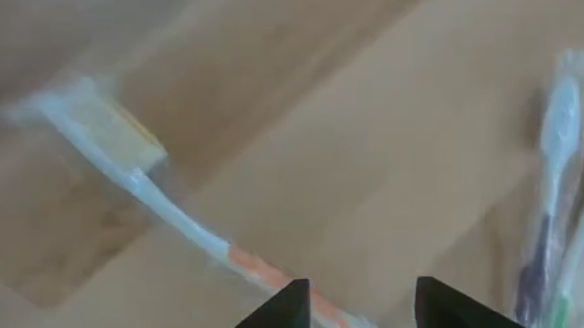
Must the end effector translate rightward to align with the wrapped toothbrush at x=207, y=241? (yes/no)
No.
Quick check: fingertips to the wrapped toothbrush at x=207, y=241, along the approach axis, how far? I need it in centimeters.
4.2
